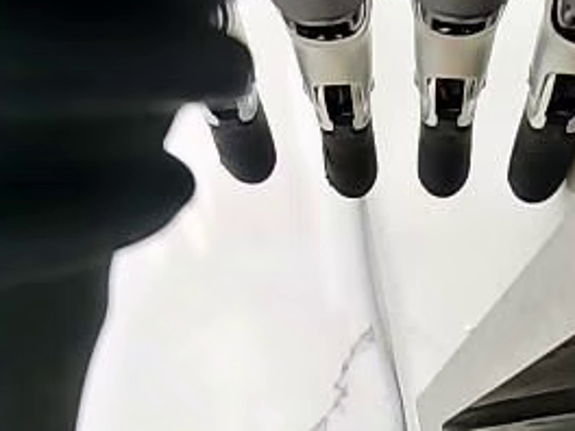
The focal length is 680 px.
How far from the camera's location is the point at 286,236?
0.528m

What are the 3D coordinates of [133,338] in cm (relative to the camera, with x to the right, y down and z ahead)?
(-10.8, 8.9, 50.9)

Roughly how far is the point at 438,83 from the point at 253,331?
15.04 inches

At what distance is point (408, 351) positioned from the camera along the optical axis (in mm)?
475

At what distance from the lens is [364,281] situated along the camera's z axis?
0.512 meters

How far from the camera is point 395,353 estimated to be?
486mm

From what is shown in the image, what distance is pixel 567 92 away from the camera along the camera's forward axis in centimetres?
12.1

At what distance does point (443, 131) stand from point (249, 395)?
0.362 m

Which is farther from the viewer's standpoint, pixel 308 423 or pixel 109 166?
pixel 308 423

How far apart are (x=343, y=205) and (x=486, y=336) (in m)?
0.302

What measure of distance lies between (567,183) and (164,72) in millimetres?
114

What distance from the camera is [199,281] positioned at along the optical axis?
0.520 metres

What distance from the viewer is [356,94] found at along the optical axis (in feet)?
0.489

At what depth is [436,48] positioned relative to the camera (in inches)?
5.05

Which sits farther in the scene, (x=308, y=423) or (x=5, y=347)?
(x=308, y=423)

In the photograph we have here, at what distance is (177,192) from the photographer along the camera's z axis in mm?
68

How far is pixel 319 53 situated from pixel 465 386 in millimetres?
193

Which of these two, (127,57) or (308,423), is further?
(308,423)

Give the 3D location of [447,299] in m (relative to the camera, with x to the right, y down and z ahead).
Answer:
(0.113, 0.059, 0.471)

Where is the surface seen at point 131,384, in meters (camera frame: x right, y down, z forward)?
(-0.108, 0.120, 0.498)

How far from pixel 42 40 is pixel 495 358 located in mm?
207
